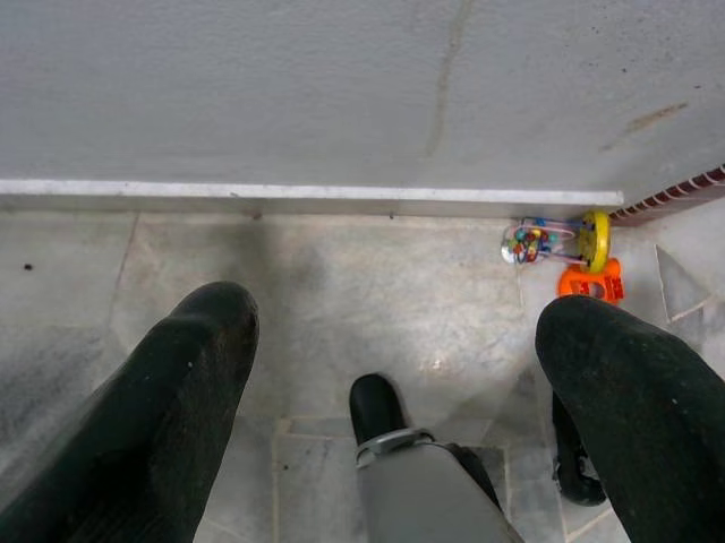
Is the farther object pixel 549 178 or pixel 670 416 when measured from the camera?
pixel 549 178

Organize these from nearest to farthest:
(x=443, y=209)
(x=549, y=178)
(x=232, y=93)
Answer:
(x=232, y=93), (x=549, y=178), (x=443, y=209)

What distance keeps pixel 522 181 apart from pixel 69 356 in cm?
67.1

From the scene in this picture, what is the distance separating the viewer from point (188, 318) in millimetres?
79

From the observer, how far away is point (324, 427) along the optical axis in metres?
0.650

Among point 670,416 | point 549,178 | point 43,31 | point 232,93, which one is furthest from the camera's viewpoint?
point 549,178

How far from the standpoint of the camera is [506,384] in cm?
65.8

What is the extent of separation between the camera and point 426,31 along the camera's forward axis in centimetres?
28.4

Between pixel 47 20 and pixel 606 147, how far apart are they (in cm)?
46.4

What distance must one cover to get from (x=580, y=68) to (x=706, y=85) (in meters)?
0.102

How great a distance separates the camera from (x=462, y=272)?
0.674 metres

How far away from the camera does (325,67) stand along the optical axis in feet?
1.066

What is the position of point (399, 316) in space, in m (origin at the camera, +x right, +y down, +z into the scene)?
(0.047, 0.061, 0.669)

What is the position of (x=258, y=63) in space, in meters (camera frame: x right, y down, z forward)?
(-0.076, -0.148, 0.321)

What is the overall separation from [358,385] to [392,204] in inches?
10.03

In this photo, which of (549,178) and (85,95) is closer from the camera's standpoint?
(85,95)

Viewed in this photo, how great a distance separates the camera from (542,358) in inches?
4.02

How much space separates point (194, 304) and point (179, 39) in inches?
10.80

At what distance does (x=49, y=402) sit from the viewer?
0.657 meters

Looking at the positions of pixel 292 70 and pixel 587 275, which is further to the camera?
pixel 587 275

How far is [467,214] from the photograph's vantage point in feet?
2.182

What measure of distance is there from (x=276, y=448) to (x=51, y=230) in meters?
0.467

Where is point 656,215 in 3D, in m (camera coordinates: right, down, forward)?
(0.388, -0.080, 0.613)
